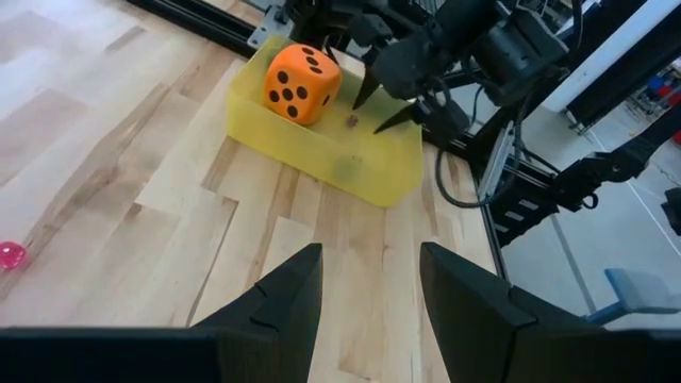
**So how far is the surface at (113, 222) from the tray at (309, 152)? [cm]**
21.0 centimeters

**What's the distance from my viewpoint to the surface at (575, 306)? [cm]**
190.1 centimeters

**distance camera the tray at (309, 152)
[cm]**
41.2 centimeters

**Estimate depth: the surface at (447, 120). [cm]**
40.0 centimeters

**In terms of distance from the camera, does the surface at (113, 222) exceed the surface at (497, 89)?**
No

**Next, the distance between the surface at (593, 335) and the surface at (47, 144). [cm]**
41.4 centimeters

